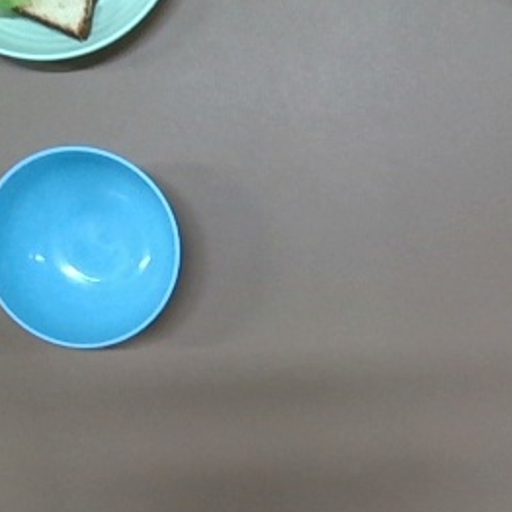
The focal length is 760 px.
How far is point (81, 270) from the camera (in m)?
0.55
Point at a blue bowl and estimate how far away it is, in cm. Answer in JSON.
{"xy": [79, 243], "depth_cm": 54.8}
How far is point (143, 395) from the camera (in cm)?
58.2
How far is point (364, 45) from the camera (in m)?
0.53
